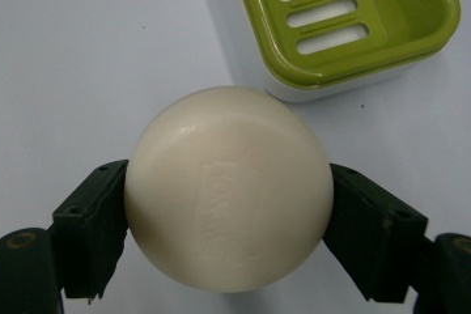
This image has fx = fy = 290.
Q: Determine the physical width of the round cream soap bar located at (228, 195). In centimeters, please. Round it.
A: 6cm.
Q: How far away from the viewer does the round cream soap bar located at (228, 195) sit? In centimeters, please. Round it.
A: 7cm.
